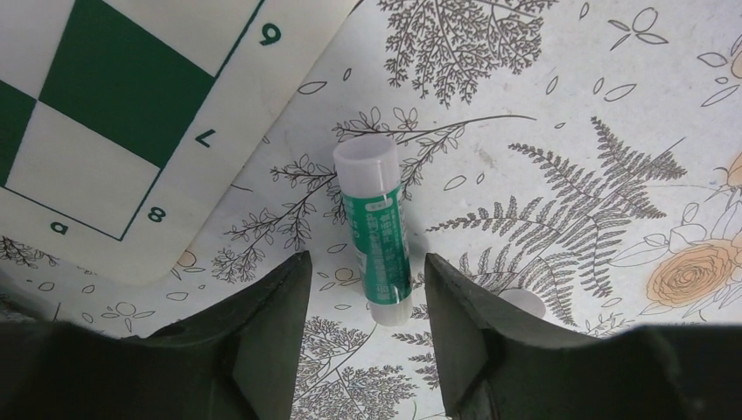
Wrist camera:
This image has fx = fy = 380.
Prompt: What's the z-distance of the small white cylinder at 367,161 from the camera?
Response: Its depth is about 10.7 cm.

Prompt: I need the width of the small white cylinder at 367,161.
Response: The small white cylinder at 367,161: about 1.7 cm.

